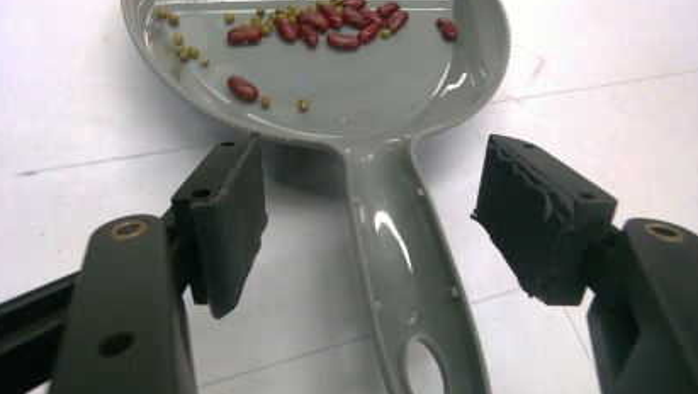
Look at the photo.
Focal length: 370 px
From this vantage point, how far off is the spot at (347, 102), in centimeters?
About 18.1 cm.

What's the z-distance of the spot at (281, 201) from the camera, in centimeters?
About 15.3 cm.

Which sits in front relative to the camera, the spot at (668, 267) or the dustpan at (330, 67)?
The spot at (668, 267).

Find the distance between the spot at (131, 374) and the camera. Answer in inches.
About 1.8 in.

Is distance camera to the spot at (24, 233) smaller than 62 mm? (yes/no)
No.

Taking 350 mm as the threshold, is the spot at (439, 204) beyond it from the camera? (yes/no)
No.

